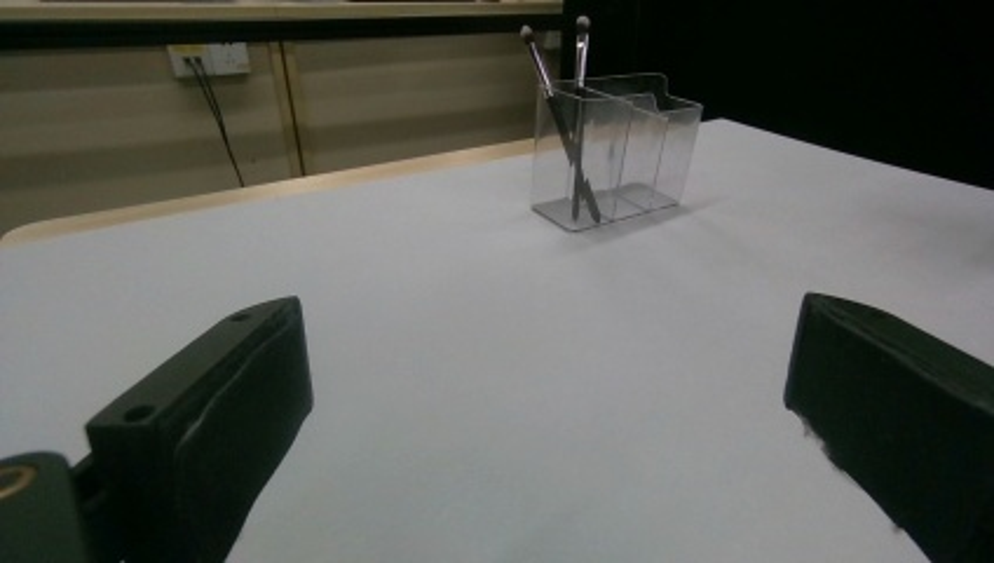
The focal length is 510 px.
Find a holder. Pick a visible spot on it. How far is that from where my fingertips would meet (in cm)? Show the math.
Where the fingertips would meet: at (541, 316), depth ≈ 11.4 cm
Holder: at (610, 146), depth ≈ 36.7 cm
Ahead = object depth - fingertip depth = 36.7 - 11.4 = 25.3 cm
Right of the fingertips ≈ 7.2 cm
Down from the fingertips ≈ -10.6 cm
Distance = sqrt(ahead^2 + right^2 + down^2) = sqrt(25.3^2 + 7.2^2 + (-10.6)^2) = 28.4 cm
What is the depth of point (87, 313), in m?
0.287
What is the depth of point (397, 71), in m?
1.533
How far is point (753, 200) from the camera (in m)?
0.463
